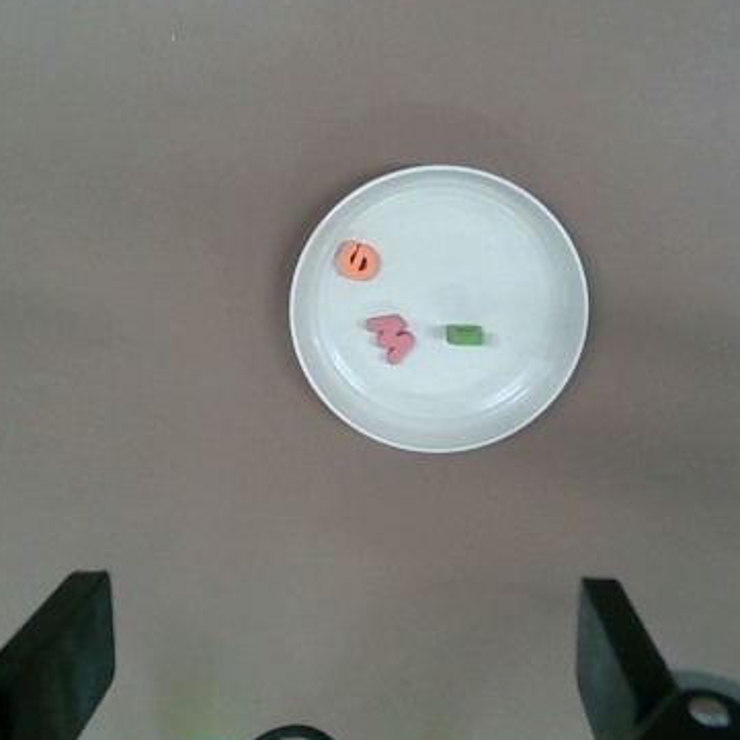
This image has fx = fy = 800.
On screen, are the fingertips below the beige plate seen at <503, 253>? Yes.
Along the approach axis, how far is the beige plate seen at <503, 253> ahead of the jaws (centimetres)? 37.8 centimetres or so.
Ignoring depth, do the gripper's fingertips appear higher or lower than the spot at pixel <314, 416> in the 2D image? In the 2D image, the gripper's fingertips appear lower than the spot at pixel <314, 416>.
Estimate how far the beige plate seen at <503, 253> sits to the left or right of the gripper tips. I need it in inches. 3.2 inches right, roughly.
